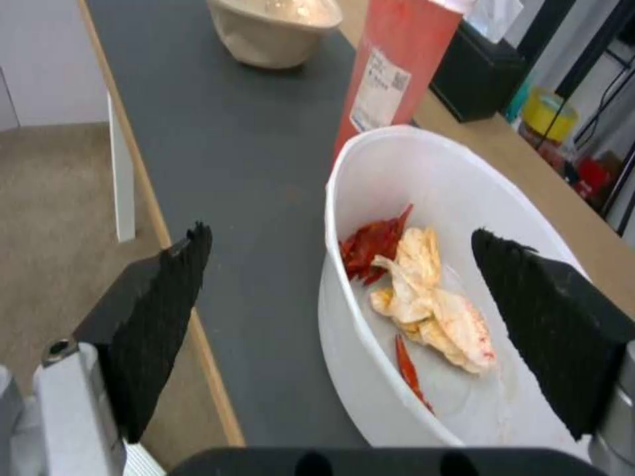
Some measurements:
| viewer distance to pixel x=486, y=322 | 32.2 cm. |
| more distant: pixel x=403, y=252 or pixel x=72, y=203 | Pixel x=72, y=203. |
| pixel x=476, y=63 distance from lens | 52.9 cm. |
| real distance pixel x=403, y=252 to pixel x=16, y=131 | 144.5 cm. |
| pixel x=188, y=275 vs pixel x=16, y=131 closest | Pixel x=188, y=275. |
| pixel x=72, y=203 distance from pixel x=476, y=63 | 122.9 cm. |
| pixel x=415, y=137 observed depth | 31.0 cm. |
